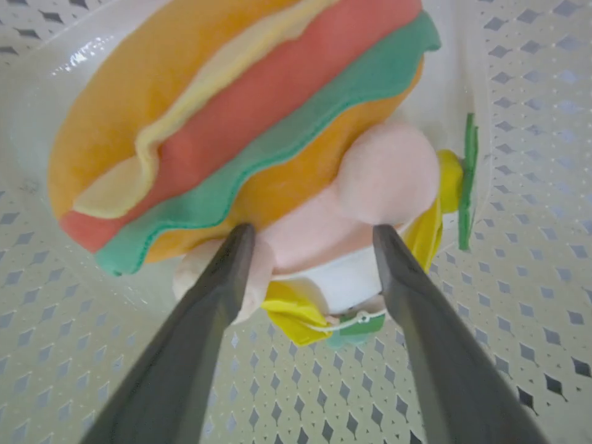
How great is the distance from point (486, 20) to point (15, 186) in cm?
25.2

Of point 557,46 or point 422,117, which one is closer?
point 557,46

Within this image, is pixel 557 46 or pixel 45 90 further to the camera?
pixel 45 90

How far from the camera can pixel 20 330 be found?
15.6cm

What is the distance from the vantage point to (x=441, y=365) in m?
0.058

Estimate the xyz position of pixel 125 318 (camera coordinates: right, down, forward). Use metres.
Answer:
(-0.108, 0.062, 0.201)

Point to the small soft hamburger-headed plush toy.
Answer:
(248, 123)

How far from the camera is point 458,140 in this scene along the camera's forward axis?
165 mm

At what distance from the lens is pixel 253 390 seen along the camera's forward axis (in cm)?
18.1

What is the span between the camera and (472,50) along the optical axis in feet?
0.462

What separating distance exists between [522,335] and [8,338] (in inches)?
9.67

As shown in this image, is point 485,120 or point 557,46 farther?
point 485,120

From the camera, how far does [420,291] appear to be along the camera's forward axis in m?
0.074

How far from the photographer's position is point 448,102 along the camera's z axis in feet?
0.525

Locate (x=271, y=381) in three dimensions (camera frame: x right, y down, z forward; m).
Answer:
(-0.014, 0.094, 0.181)

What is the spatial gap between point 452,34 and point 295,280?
0.473ft

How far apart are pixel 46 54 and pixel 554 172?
247 mm

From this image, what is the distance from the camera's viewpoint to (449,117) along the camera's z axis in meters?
0.163
